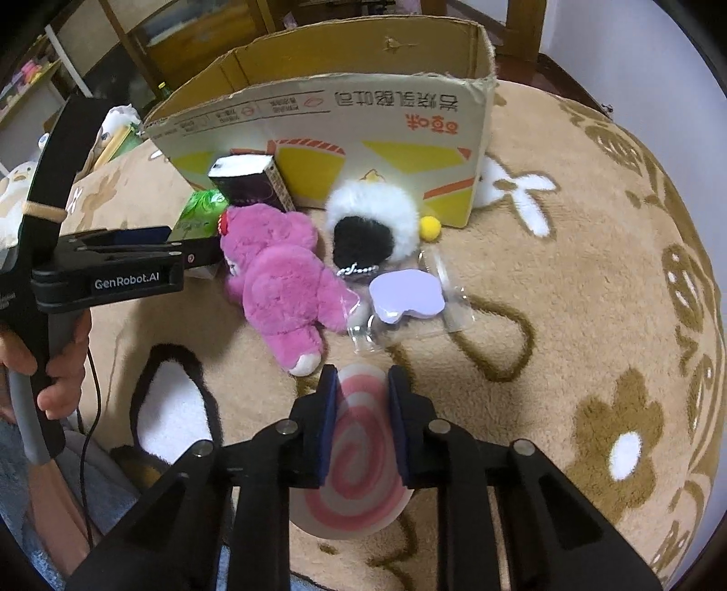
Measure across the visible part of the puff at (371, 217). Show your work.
Real size ≈ 5.3 cm
Opposite edges: (364, 180), (382, 267)
Size in the image = √((382 − 364)² + (267 − 180)²) = 89 px
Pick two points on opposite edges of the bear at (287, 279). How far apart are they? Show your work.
Real size ≈ 5.3 cm
Opposite edges: (242, 307), (320, 259)
Size in the image = √((320 − 242)² + (307 − 259)²) = 92 px
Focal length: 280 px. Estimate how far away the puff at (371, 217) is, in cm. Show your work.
Depth = focal length × real size / size in the image = 280 × 5.3 / 89 = 16.7 cm
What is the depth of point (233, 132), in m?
0.136
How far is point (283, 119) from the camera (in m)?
0.123
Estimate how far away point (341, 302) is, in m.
0.155
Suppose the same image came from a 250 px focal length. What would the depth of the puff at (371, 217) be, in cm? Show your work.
Depth = focal length × real size / size in the image = 250 × 5.3 / 89 = 14.9 cm
